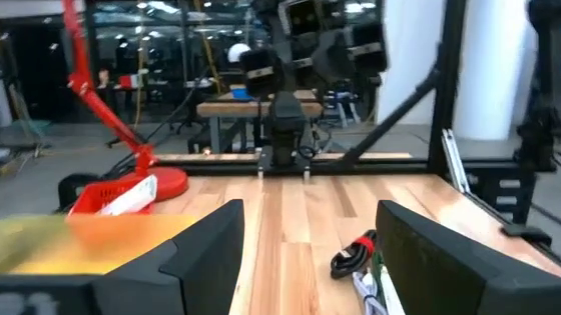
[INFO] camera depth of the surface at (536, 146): 30in
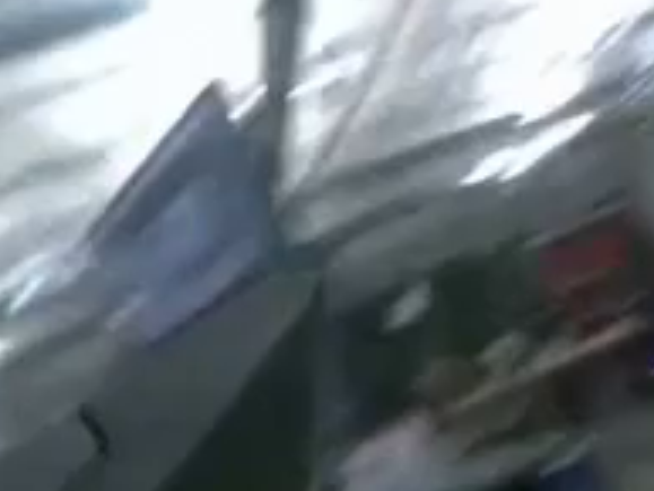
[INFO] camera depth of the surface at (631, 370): 184in
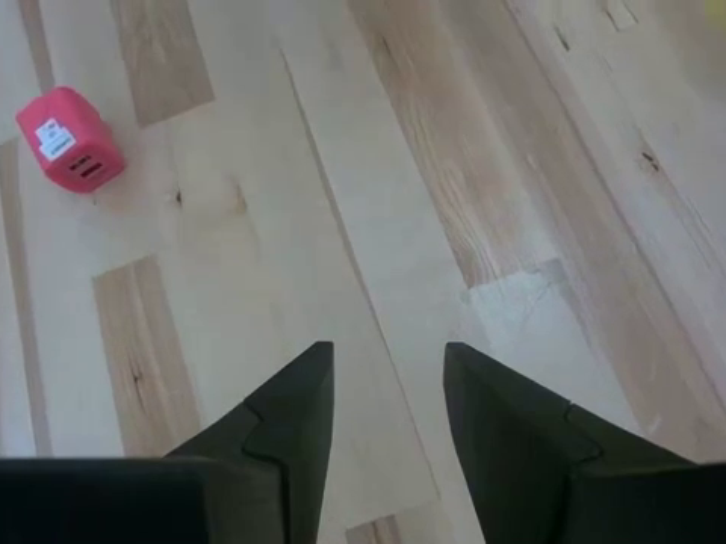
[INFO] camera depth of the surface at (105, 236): 10in
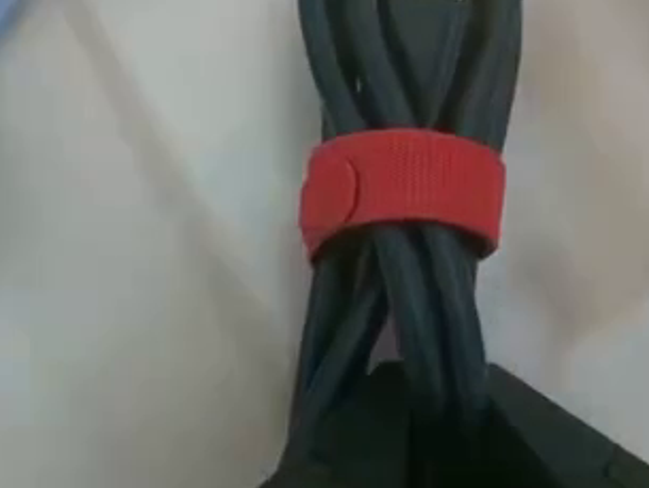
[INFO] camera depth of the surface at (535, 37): 5in
